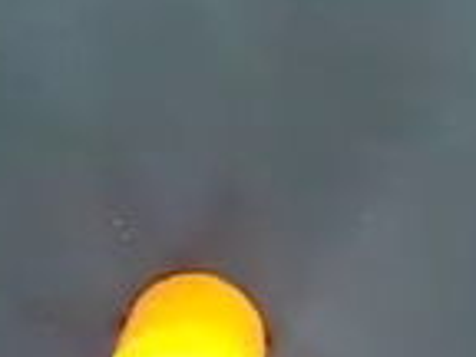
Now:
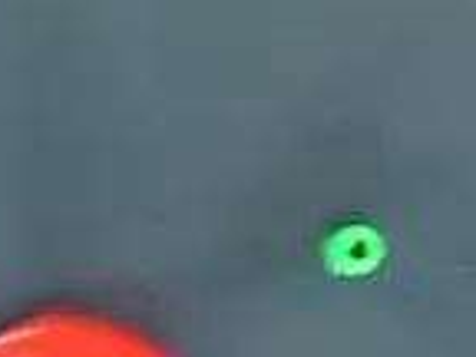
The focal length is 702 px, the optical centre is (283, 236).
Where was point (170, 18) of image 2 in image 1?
out of view
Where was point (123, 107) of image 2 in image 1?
[161, 19]
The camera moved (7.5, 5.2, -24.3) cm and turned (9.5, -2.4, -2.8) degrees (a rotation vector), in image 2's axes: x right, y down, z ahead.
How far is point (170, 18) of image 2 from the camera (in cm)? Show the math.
Match in image 1: out of view, so can't triangulate
Depth ≈ 40.9 cm
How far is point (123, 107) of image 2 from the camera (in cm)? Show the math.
Match in image 1: (161, 19)
Lens distortion: too large to triangulate
Depth ≈ 40.5 cm
